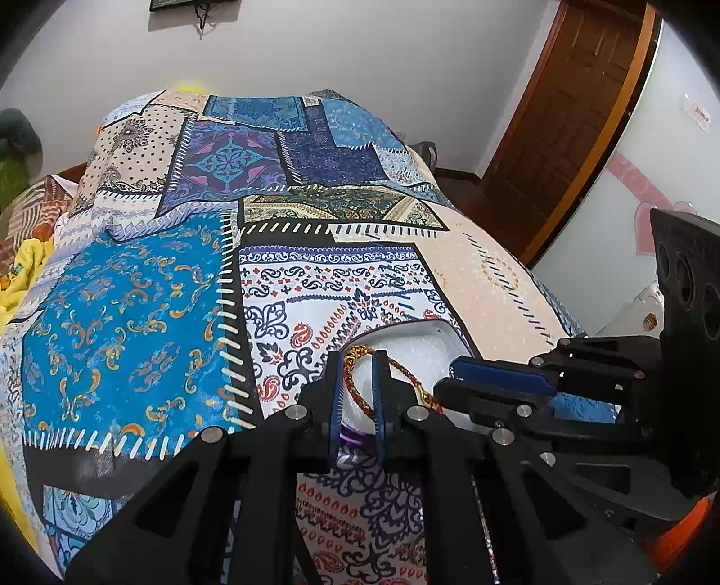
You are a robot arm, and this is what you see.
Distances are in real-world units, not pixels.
Prompt: Estimate the distance that separates point column 213, row 194 and point column 336, row 496. Reply in plain English.
Response: Best guess: 36.5 centimeters.

Prompt: Please give distance of point column 414, row 483 from point column 507, row 116. Reply in plain English.
Response: Approximately 224.0 centimeters.

Prompt: Is point column 336, row 496 less than 30 centimeters out from the lens?
Response: yes

Prompt: Quick one: depth of point column 414, row 483? Reply in plain English.
Response: Its depth is about 12.3 centimeters.

Prompt: What's the depth of point column 153, row 135 in this frame? Reply in plain English.
Response: It's about 32.9 centimeters away.

